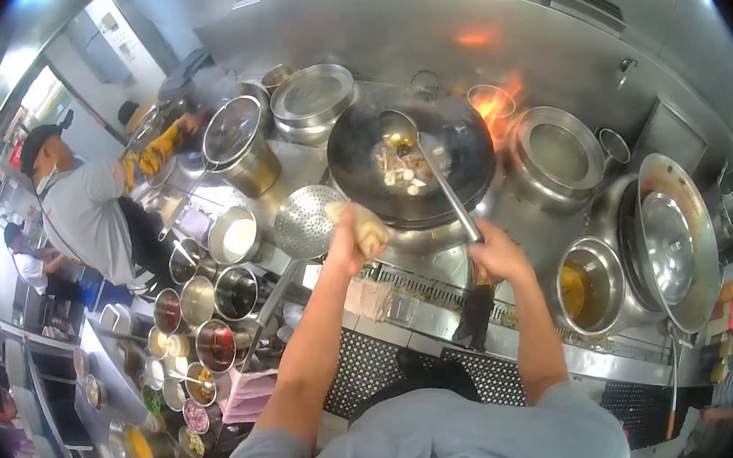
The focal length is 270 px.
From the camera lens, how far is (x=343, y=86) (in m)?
0.904

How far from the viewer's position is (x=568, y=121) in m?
0.633

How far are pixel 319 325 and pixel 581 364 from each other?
2.336ft

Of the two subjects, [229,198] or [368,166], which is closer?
[368,166]

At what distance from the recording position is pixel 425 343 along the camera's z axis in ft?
4.206

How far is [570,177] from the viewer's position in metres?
0.652

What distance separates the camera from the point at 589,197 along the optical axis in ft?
2.124

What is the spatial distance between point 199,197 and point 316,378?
0.999 m

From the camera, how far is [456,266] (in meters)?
0.731

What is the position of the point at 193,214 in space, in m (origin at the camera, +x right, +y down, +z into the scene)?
(-0.627, -0.053, 0.843)

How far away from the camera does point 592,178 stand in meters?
0.629

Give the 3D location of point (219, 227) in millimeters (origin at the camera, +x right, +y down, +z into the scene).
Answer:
(-470, -5, 780)

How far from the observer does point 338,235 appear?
0.500 m

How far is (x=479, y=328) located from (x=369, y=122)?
0.633 meters

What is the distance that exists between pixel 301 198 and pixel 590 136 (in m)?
0.975

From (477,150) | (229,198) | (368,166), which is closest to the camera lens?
(477,150)

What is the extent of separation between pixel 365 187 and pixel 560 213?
61.7cm

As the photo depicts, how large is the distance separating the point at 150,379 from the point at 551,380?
1122 mm

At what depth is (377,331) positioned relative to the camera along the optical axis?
4.447 ft

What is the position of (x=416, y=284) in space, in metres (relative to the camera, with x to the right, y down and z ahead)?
(0.143, 0.158, 0.752)

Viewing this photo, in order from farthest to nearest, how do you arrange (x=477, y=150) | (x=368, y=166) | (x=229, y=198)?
1. (x=229, y=198)
2. (x=368, y=166)
3. (x=477, y=150)
